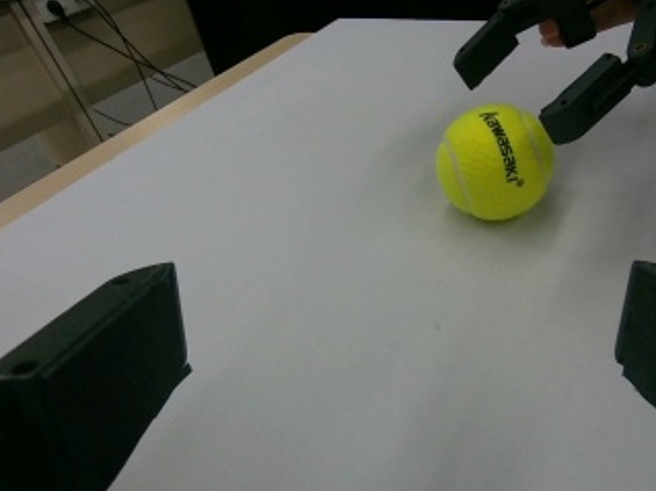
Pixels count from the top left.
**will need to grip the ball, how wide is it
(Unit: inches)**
2.5 inches

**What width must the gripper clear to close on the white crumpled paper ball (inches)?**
can't see any white crumpled paper ball

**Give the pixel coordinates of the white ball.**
can't see any white ball

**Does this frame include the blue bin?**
no

